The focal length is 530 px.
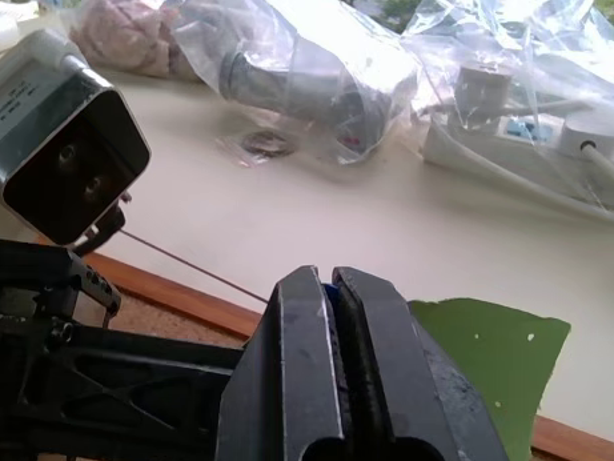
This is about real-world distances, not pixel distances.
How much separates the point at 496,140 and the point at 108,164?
0.347m

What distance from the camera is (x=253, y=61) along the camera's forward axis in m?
0.476

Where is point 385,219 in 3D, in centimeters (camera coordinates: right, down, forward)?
(5.6, -0.8, 38.5)

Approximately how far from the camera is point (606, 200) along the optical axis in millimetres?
404

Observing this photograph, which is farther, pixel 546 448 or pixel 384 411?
pixel 546 448

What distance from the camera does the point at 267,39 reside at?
18.73 inches

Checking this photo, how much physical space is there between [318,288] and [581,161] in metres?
0.379

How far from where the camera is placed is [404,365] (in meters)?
0.067

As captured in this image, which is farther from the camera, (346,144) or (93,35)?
(93,35)

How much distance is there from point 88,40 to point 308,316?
61.1cm

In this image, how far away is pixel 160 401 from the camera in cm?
10.4

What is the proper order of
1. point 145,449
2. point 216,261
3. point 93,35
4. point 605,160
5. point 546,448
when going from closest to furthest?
point 145,449
point 546,448
point 216,261
point 605,160
point 93,35

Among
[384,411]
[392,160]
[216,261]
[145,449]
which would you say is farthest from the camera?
[392,160]

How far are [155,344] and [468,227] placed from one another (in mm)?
313

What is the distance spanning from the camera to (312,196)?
0.405 metres

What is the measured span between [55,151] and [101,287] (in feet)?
0.119

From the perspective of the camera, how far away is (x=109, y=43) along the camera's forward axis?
1.899 ft

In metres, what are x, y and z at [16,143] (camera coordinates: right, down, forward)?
(-0.070, -0.021, 0.122)

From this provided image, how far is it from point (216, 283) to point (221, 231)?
2.23 inches

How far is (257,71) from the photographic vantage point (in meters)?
0.473

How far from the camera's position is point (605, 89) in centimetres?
39.5

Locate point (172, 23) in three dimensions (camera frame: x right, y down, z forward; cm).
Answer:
(-12.9, -19.9, 50.6)

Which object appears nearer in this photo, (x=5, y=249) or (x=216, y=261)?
(x=5, y=249)
